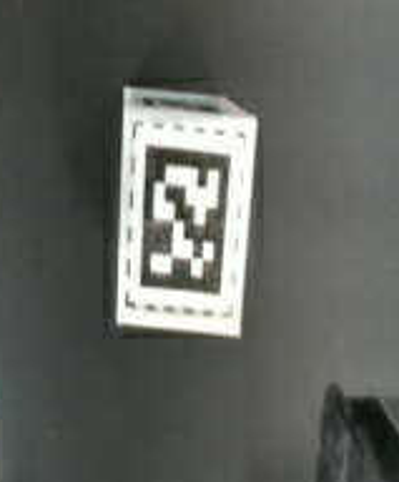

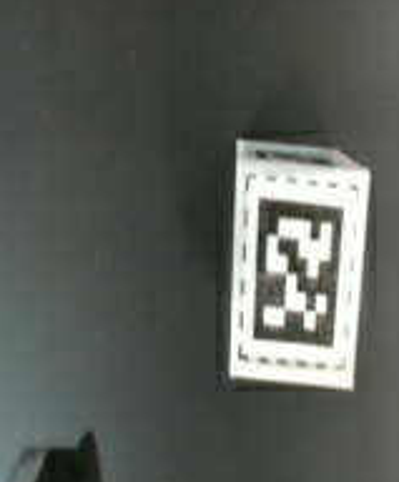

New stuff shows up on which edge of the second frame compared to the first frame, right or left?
left
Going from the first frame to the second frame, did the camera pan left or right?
left
